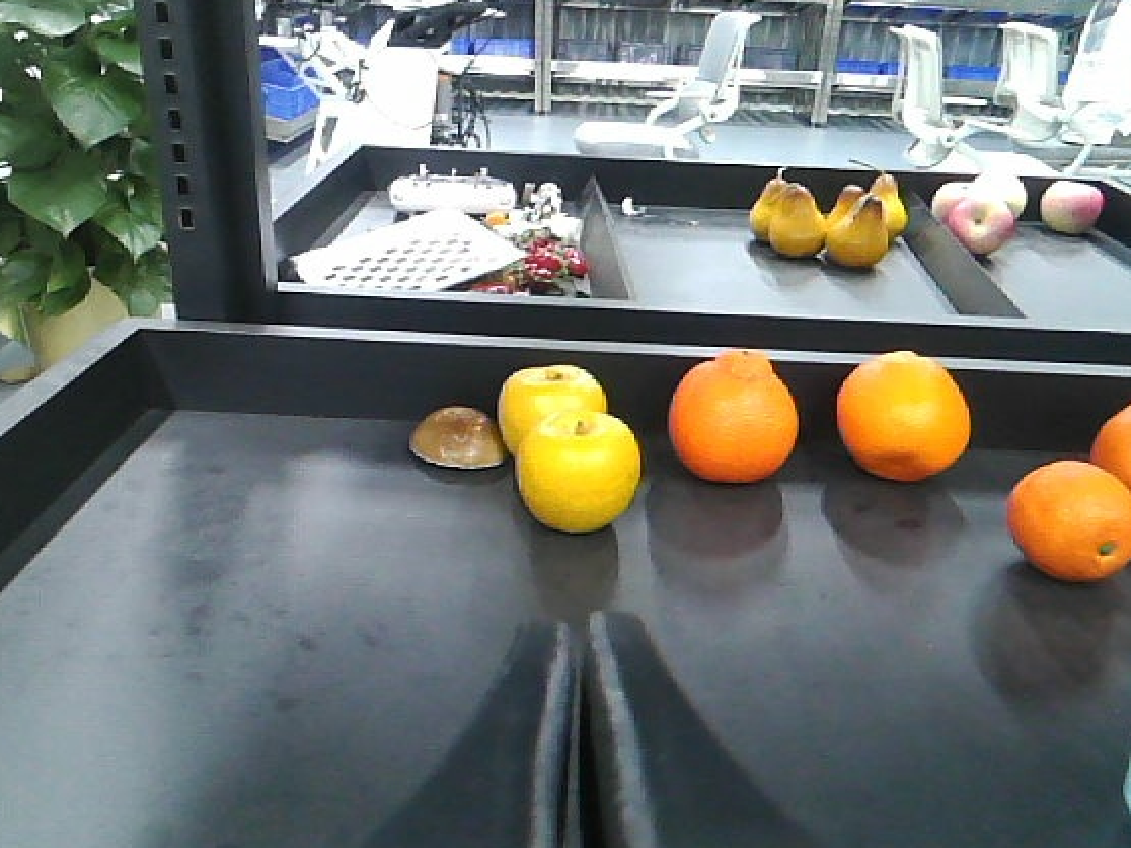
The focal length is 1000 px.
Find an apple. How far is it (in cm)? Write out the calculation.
Position in the image: (1073, 203)
Opposite edges: (1072, 181), (1072, 234)
Span in the image = 234 - 181 = 53 px
Physical span ≈ 7.5 cm
Depth = focal length * physical span / span in the image = 1000 * 7.5 / 53 = 141.5 cm
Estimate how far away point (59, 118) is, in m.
1.86
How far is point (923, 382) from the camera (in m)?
0.73
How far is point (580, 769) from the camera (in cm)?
10.7
